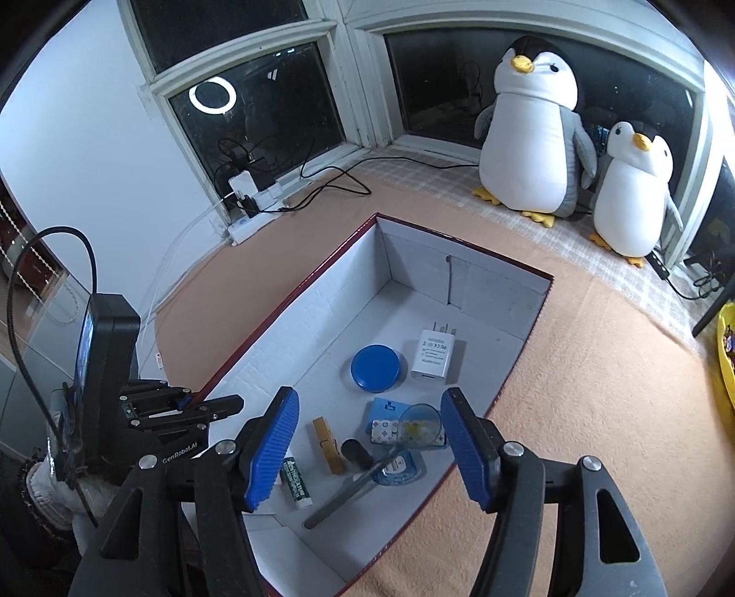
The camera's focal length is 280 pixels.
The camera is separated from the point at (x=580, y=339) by 10.2 inches.
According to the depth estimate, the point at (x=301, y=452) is 10.3 inches from the camera.
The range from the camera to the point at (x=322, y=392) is 11.6 inches.
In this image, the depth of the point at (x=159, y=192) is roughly 14.7 inches.
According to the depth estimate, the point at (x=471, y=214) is 16.3 inches from the camera.
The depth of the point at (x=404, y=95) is 21.0 inches.
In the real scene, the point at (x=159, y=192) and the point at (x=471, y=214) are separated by 21.7 inches, point to point.
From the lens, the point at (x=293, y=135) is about 21.4 inches away.
